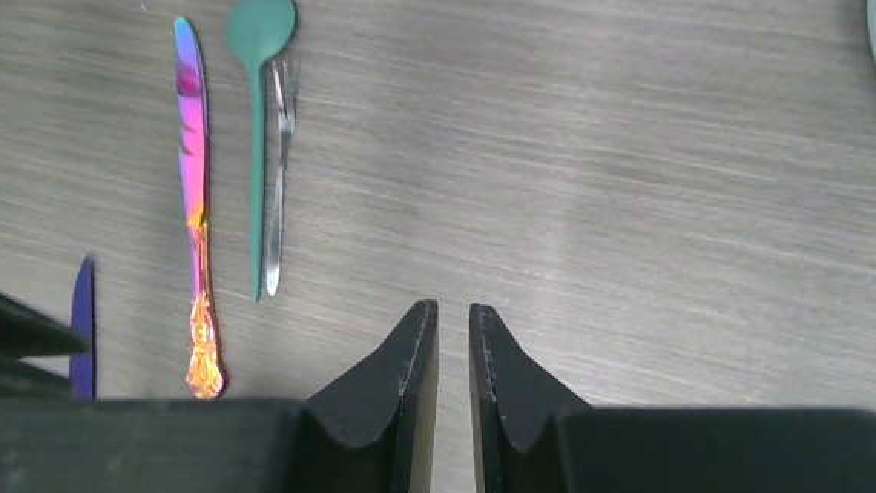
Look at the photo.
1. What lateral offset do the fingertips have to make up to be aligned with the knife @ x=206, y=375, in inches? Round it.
left 6
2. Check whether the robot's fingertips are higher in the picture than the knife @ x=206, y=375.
yes
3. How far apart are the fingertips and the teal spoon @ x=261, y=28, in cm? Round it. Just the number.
25
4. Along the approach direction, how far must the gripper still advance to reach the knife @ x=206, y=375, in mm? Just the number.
87
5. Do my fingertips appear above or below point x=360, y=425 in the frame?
above
